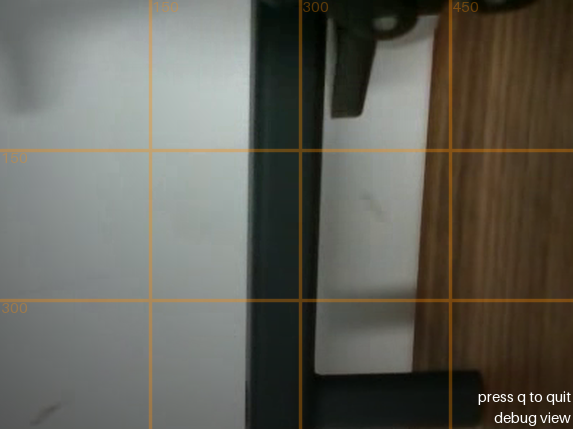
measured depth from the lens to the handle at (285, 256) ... 174 mm
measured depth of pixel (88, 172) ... 233 mm
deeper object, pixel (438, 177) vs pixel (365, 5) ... Pixel (438, 177)
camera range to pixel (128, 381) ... 251 mm
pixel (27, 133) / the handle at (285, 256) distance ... 92 mm
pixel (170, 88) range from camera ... 231 mm
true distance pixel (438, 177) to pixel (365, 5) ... 115 mm
